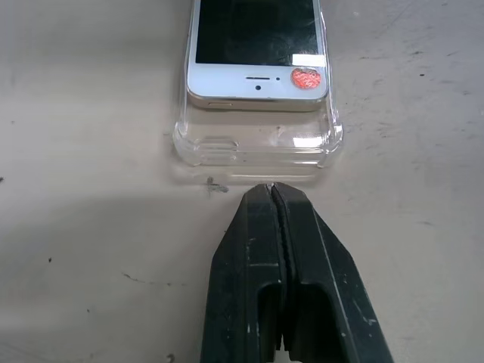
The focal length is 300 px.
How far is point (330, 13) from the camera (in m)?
0.144
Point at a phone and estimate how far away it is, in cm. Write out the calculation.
Position in the image: (258, 51)
Endpoints: (188, 55), (325, 55)
Size in pixels = 325 - 188 = 137 px
Physical size ≈ 5.6 cm
Depth = focal length * physical size / size in pixels = 300 * 5.6 / 137 = 12.3 cm
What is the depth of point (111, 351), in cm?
8.2
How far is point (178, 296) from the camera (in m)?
0.089
